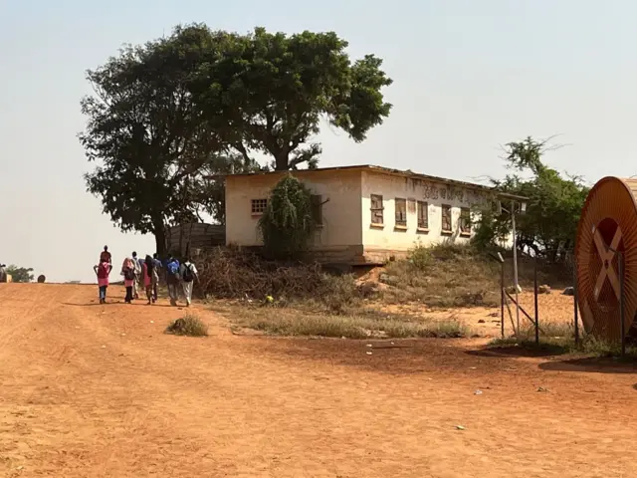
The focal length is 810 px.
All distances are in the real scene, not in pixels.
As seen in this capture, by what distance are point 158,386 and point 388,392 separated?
133 inches

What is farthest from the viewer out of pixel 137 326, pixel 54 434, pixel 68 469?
pixel 137 326

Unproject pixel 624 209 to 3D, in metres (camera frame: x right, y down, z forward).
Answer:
(5.49, -0.53, 14.59)

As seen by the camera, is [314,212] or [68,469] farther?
[314,212]

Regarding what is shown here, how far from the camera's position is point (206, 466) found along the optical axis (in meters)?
7.09

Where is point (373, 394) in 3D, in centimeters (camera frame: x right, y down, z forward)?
(75, 211, 1102)

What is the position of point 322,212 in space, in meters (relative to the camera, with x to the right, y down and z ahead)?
(0.18, -1.04, 31.98)

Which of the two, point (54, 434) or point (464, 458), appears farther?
point (54, 434)

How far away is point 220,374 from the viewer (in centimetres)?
1323

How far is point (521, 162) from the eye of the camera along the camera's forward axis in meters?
36.3

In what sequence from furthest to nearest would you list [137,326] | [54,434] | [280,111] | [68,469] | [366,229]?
[280,111], [366,229], [137,326], [54,434], [68,469]

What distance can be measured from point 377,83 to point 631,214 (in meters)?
32.8

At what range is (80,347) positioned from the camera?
55.5ft

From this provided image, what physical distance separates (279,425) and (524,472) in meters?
3.10

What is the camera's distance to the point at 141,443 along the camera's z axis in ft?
26.5

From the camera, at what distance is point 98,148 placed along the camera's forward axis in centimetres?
4262

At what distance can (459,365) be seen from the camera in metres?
14.1

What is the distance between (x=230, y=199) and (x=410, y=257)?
7.97 m

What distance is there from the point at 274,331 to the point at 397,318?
472 cm

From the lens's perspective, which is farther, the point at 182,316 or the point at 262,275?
the point at 262,275

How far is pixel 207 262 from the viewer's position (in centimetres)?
2961

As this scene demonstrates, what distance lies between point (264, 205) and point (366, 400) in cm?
2348

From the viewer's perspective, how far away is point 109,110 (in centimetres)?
4231
